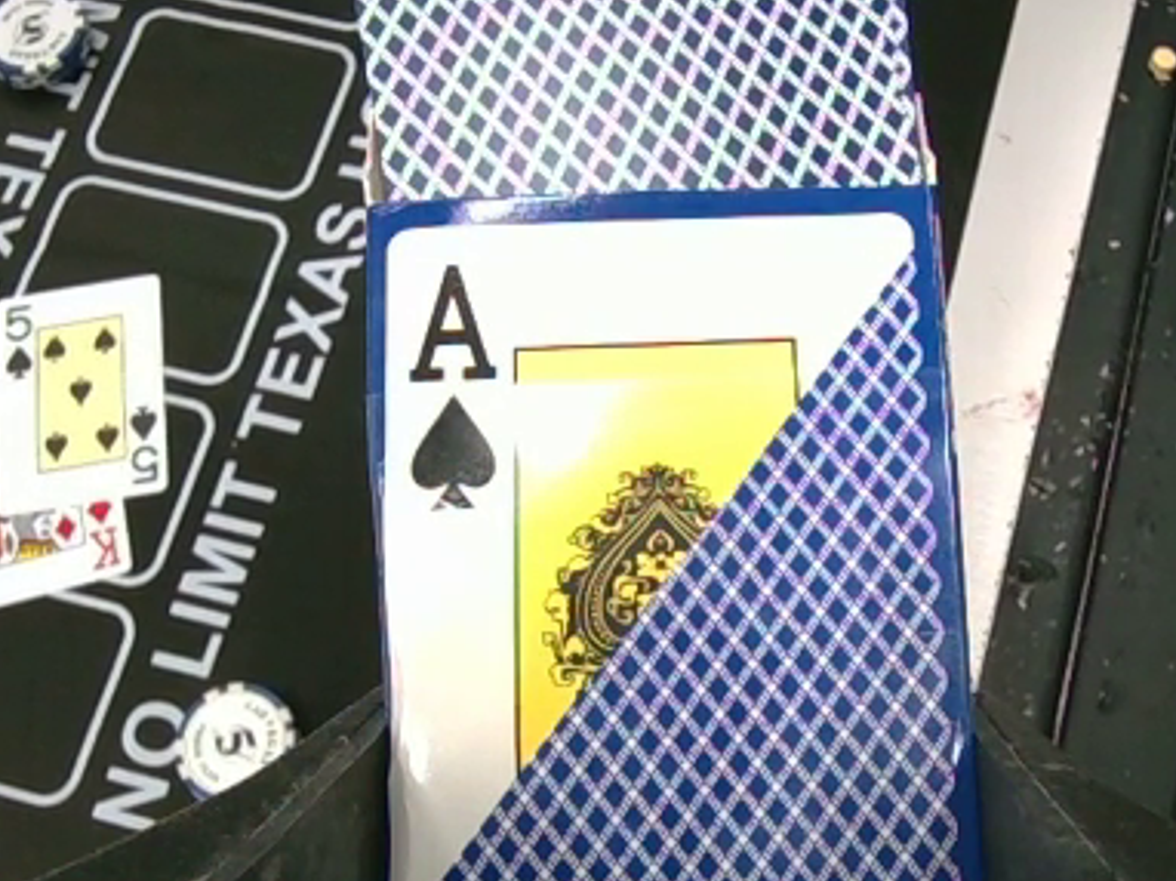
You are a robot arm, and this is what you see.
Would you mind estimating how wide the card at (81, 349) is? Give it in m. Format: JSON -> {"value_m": 0.051}
